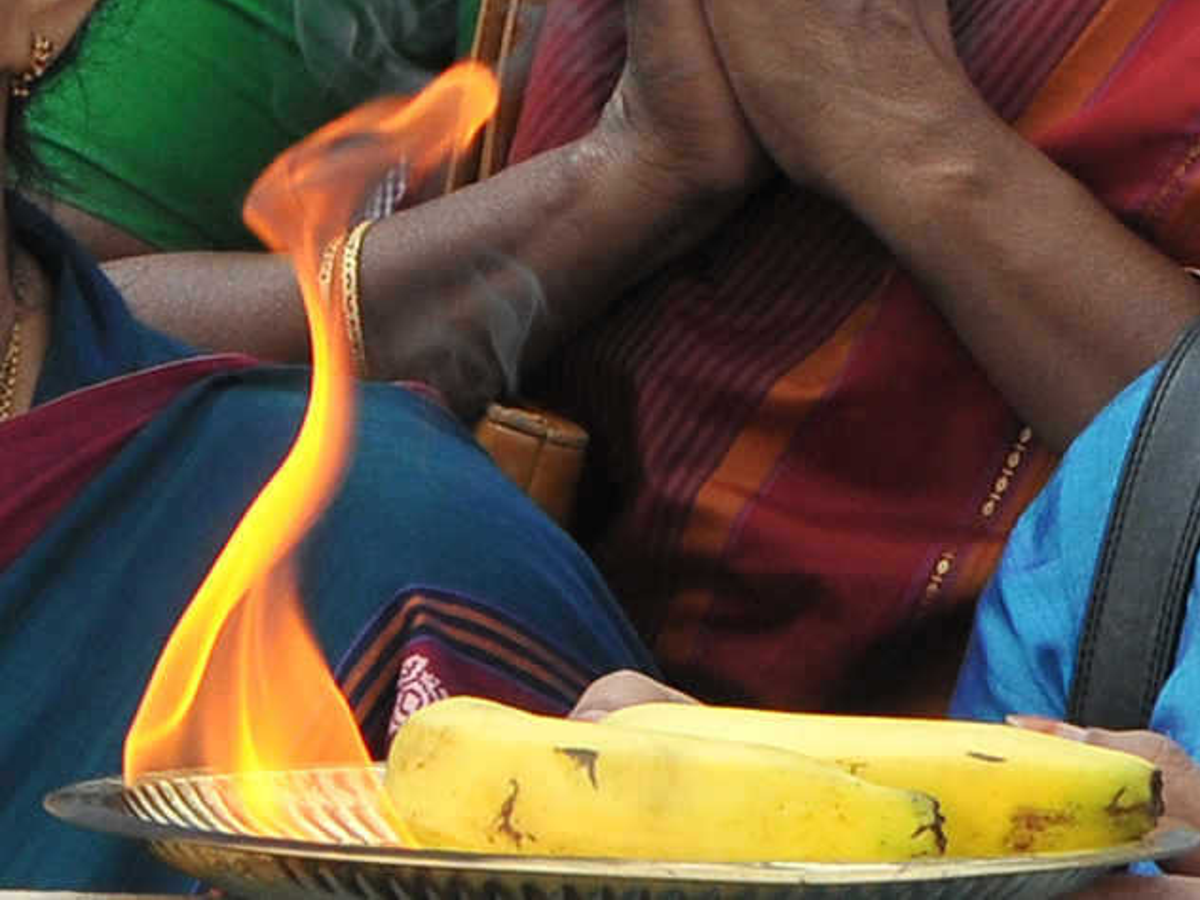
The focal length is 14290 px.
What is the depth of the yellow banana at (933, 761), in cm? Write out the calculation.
Opposite edges: (604, 722), (1140, 757)
Physical span ≈ 10.8 cm
Span in the image = sqrt((1140 - 604)^2 + (757 - 722)^2) = 537 px
Distance = focal length * physical span / span in the image = 14290 * 10.8 / 537 = 287.4 cm
